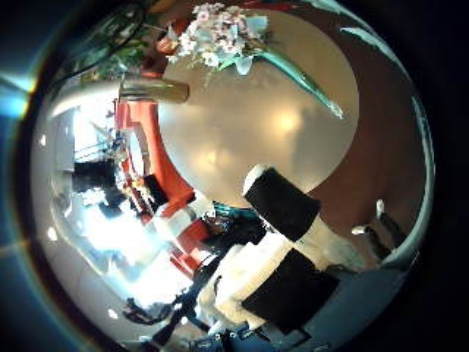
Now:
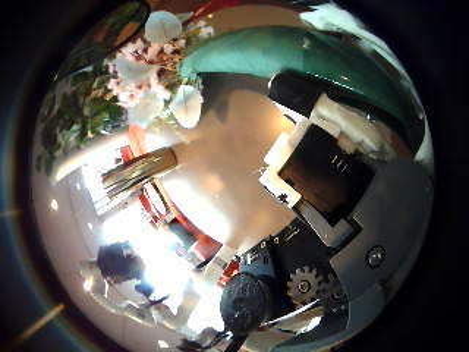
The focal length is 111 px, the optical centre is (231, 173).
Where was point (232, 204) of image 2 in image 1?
[225, 136]
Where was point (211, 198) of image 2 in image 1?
[207, 132]
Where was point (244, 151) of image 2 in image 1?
[250, 91]
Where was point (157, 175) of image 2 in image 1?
[167, 100]
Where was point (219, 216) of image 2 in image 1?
[207, 152]
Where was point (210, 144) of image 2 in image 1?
[226, 83]
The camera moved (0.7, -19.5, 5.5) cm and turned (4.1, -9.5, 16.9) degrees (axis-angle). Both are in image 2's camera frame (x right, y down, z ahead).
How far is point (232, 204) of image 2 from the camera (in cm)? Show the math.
Match in image 1: (225, 136)
Lens distortion: small
Corrected for the turn = (225, 136) rotated by (-4.1, 9.5, -16.9) degrees = (234, 145)
Disparity in y = 145 − 204 = -59 px
Pixels from centre = 145 − 173 = -28 px
Depth = (focal length × move down − pixels from centre × move ahead) / disparity = (111 × (-19.5) − (-28) × 5.5) / (-59) = (-2164.5 − (-154)) / (-59) = -2010.5 / (-59) = 34.1 cm
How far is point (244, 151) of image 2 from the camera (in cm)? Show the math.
Match in image 1: (250, 91)
Lens distortion: too large to triangulate
Estimated depth ≈ 24.1 cm
